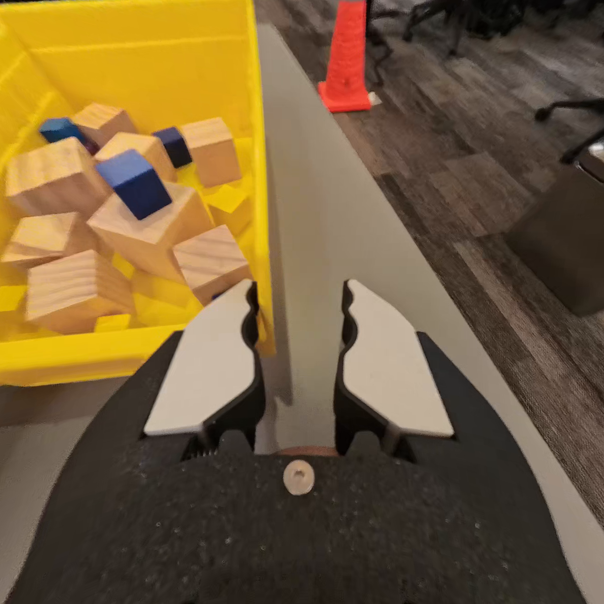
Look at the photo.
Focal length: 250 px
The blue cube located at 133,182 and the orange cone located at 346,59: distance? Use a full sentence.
The distance separating the blue cube located at 133,182 and the orange cone located at 346,59 is roughly 179.7 centimetres.
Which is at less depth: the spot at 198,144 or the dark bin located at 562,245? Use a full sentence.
Comparing how far the spot at 198,144 and the dark bin located at 562,245 are from the camera, the nearer is the spot at 198,144.
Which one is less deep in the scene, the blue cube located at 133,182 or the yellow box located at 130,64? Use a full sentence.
Checking the blue cube located at 133,182 against the yellow box located at 130,64, the one with less depth is the blue cube.
